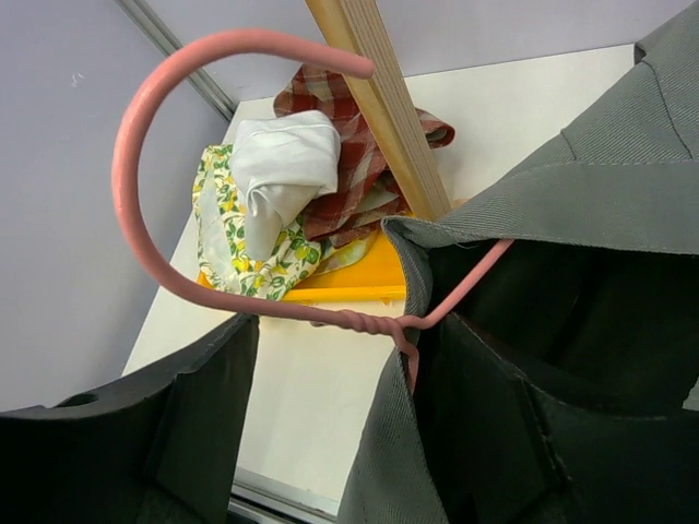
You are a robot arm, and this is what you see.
(1) Compute the norm of the vector from the point at [69, 103] to the point at [558, 68]. (in centimeters) Roughly is fine.
Solution: ~77cm
(2) What is the true 3D distance from the point at [233, 233] to the point at [175, 392]? (in centimeters) Roughly is fine.
Solution: ~62cm
(3) depth check: the point at [175, 392] vs the point at [178, 309], which is farther
Solution: The point at [178, 309]
(4) Where along the depth axis is the point at [233, 233], counting from the camera? (in centimeters) Roughly is fine.
Solution: ~68cm
(5) How much farther off is the point at [558, 68] than the point at [186, 349]? (in centimeters) Roughly is fine.
Solution: ~55cm
(6) Checking: how far is the point at [32, 284] from my camera right now? (in centimeters) Roughly is fine.
Solution: ~65cm
(7) Give me the range from the camera to the point at [69, 103]. (in centimeters) Roughly is fine.
Solution: ~68cm
